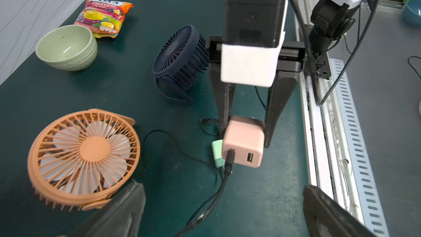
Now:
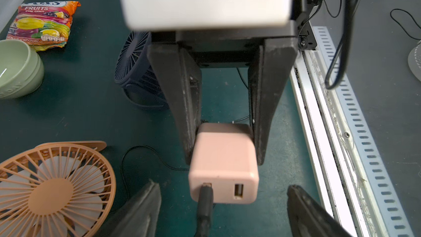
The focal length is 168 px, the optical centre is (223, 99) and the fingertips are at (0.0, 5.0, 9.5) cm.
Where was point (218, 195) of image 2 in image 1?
[237, 158]
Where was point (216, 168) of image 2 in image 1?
[239, 141]
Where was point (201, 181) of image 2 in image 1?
[228, 147]
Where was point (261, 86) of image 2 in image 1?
[272, 98]
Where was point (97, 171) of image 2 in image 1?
[126, 141]
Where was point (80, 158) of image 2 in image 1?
[117, 127]
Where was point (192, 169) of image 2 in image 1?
[225, 139]
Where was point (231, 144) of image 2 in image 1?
[249, 130]
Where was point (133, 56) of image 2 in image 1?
[172, 55]
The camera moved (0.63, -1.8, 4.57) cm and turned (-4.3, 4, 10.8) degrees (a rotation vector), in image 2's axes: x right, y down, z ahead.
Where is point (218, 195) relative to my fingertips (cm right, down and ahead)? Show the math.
In image 1: (237, 158)
Lens distortion: small
Corrected for the turn = (237, 158) rotated by (4.3, -4, -10.8) degrees = (234, 142)
Parallax in y = 142 − 195 = -53 px
Pixels from centre = 142 − 99 = 43 px
Depth = (focal length × move down − pixels from centre × move ahead) ÷ parallax = (168 × (-1.8) − 43 × 4.57) ÷ (-53) = (-302.4 − 196.51) ÷ (-53) = -498.91 ÷ (-53) = 9.4 cm
Right of the camera ≈ -0.3 cm
Down from the camera ≈ 5.1 cm
Offset = (right, down, depth) − fingertips = (-0.3, 5.1, 9.4) − (0.0, 5.0, 9.5) = (-0.3, 0.1, -0.1) cm
Between the fingers? yes
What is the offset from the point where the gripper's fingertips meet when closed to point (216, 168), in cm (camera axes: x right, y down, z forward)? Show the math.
In image 1: (239, 141)
Lens distortion: small
Corrected for the turn = (239, 141) rotated by (4.3, -4, -10.8) degrees = (233, 125)
Parallax in y = 125 − 168 = -43 px
Pixels from centre = 125 − 99 = 26 px
Depth = (focal length × move down − pixels from centre × move ahead) ÷ parallax = (168 × (-1.8) − 26 × 4.57) ÷ (-43) = (-302.4 − 118.82) ÷ (-43) = -421.22 ÷ (-43) = 9.8 cm
Right of the camera ≈ -0.4 cm
Down from the camera ≈ 3.8 cm
Offset = (right, down, depth) − fingertips = (-0.4, 3.8, 9.8) − (0.0, 5.0, 9.5) = (-0.4, -1.2, 0.3) cm
Between the fingers? maybe
